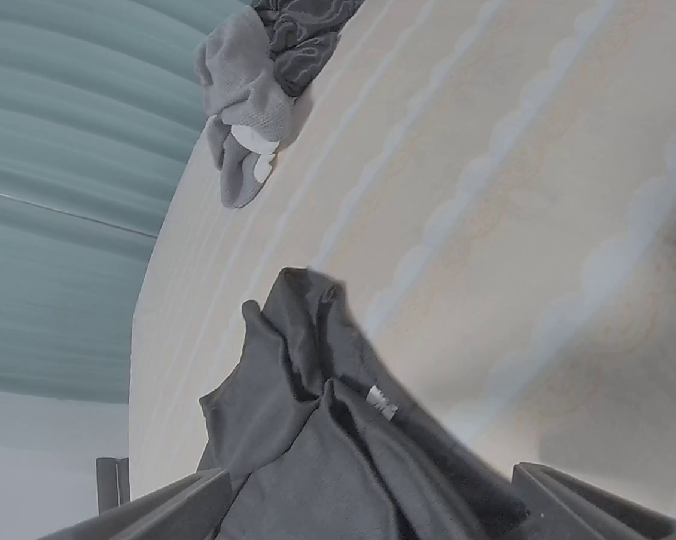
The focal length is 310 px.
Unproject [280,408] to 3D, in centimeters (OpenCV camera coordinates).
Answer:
(-3.8, 8.9, 18.7)

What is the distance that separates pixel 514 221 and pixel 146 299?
49.17 inches

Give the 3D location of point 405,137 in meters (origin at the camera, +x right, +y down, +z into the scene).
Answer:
(0.042, -0.086, 0.192)

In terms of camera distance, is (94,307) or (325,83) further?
(94,307)

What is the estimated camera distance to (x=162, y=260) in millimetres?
934

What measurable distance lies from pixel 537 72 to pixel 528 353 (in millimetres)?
141

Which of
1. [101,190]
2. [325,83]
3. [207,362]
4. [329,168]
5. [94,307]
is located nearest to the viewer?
[329,168]

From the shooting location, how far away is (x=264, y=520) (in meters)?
0.18

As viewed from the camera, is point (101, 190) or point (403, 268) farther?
point (101, 190)

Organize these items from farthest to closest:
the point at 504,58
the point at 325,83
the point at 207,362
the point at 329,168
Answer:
the point at 207,362 > the point at 325,83 > the point at 329,168 > the point at 504,58

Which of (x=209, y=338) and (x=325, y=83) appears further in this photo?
(x=209, y=338)

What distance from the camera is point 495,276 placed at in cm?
12.2

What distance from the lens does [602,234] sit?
92mm

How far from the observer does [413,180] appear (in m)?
0.18

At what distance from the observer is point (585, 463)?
7.1 cm

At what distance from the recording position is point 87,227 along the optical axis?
4.515 ft

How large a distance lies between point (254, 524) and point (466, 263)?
0.24m

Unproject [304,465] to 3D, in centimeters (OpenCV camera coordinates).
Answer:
(-2.2, 11.5, 16.1)

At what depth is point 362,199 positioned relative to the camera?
207 millimetres

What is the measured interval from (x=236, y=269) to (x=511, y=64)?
1.037ft

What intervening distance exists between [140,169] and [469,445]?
5.577ft

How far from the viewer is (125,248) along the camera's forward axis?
1.53 metres

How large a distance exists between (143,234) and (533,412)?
184.1 centimetres
